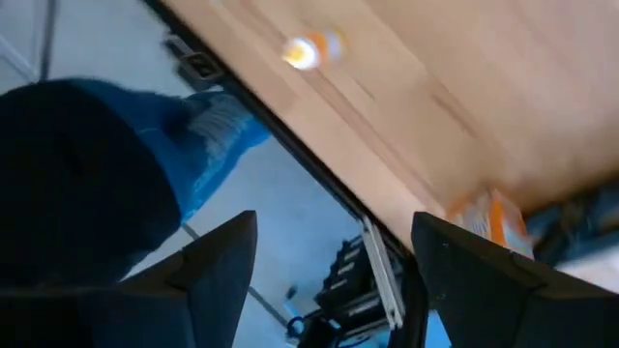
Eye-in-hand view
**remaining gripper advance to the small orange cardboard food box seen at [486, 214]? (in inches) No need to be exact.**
8 in.

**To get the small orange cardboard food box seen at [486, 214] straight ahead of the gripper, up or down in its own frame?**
Down.

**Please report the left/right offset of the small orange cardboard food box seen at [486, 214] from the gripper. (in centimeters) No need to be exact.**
Right 18 cm.

